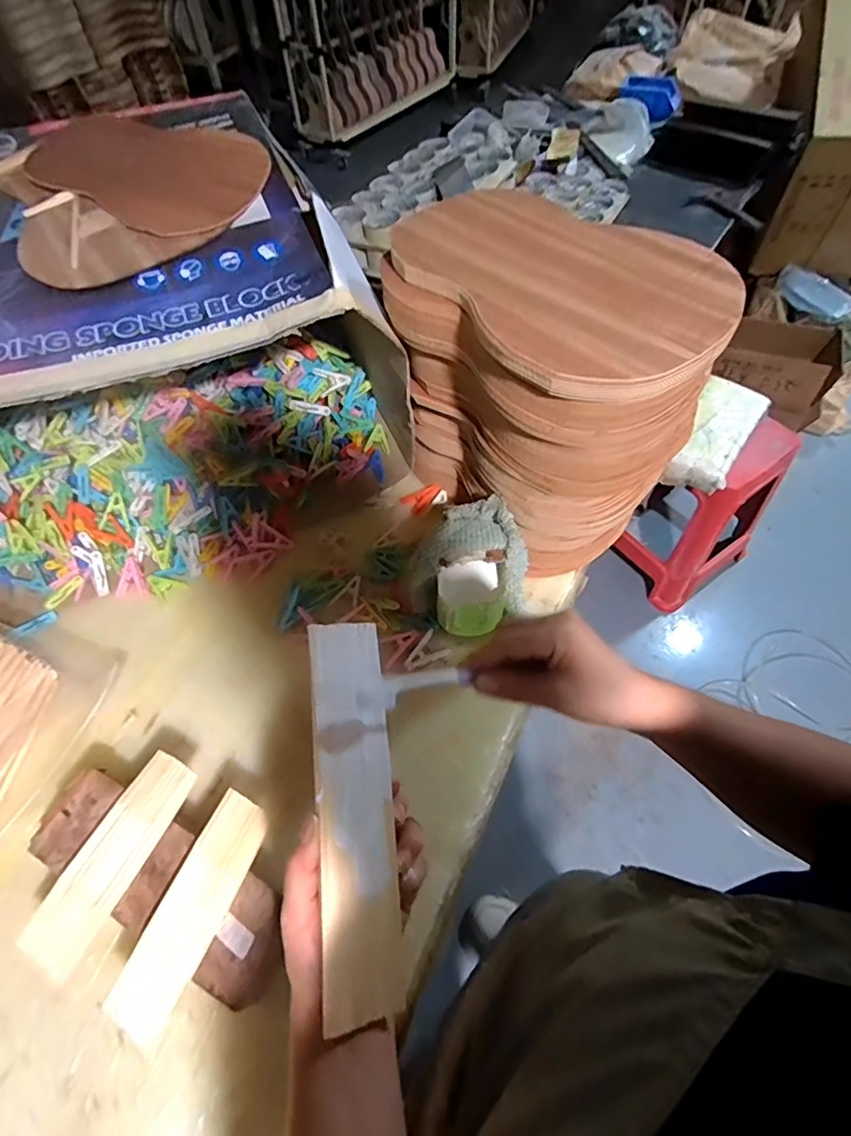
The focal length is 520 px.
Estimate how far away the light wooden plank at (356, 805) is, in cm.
35.4
